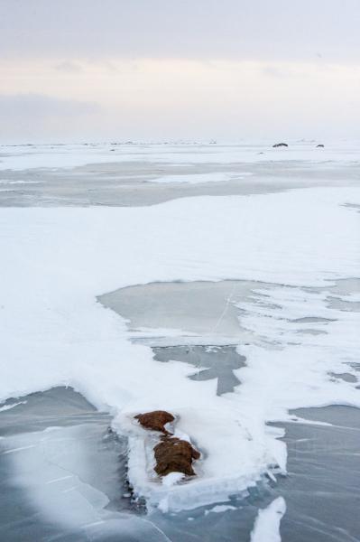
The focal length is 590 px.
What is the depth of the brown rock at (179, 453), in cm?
363.3
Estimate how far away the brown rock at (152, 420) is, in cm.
416.8
